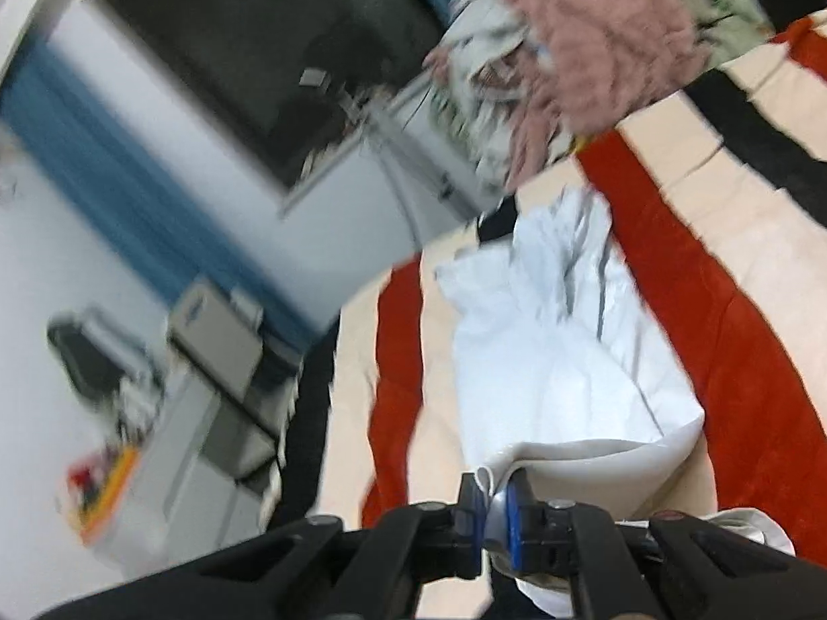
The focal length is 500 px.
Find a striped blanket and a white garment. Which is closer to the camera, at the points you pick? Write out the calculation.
Striped blanket: at (814, 210), depth ~ 41.5 cm
White garment: at (575, 389), depth ~ 46.8 cm
Compare the depths: 41.5 < 46.8
Closer to the camera: striped blanket
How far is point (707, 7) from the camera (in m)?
1.01
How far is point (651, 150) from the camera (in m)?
0.66
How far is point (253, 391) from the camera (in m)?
1.48
